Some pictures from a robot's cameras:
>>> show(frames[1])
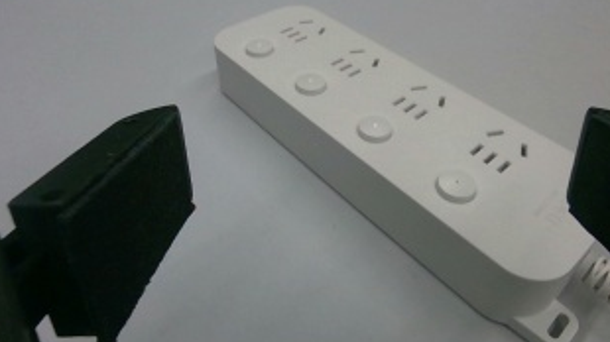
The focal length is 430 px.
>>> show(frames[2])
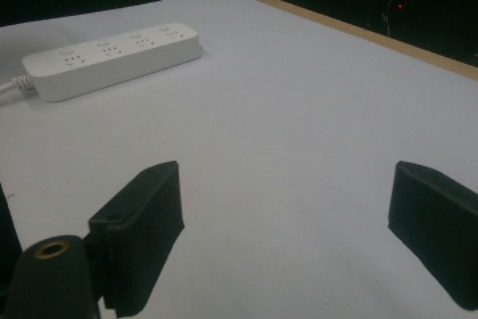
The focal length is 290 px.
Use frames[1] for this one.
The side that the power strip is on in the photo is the right.
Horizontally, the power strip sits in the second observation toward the left.
